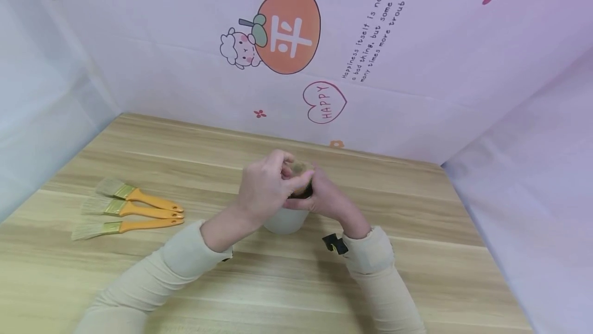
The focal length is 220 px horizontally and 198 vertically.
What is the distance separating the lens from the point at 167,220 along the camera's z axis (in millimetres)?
436

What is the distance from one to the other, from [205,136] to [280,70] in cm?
28.8

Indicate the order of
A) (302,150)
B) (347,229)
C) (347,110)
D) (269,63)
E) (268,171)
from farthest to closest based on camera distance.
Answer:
1. (302,150)
2. (347,110)
3. (269,63)
4. (347,229)
5. (268,171)

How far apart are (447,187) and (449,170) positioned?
0.11 metres

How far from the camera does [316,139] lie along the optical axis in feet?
2.24

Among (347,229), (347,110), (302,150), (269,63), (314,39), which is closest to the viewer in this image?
(347,229)

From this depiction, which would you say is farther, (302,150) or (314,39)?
(302,150)

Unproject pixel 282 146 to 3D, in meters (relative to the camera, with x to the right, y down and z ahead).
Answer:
(-0.024, -0.067, 0.661)

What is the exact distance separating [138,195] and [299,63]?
17.91 inches

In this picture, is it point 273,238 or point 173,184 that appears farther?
point 173,184

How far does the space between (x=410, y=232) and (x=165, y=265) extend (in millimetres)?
526

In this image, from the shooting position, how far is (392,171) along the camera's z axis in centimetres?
66.2

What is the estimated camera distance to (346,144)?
683mm

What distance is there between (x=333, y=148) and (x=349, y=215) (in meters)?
0.40

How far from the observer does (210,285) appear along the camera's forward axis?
0.38 m

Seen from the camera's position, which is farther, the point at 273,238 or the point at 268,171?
the point at 273,238

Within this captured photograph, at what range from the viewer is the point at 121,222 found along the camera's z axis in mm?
413

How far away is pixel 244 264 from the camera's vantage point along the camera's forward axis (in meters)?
0.41

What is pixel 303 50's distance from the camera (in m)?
0.44

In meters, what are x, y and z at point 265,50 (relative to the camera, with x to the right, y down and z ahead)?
(-0.051, -0.262, 0.447)

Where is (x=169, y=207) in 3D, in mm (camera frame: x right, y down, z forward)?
(-251, 93, 456)

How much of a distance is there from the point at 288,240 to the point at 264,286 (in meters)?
0.10

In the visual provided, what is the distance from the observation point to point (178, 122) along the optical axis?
2.056 feet
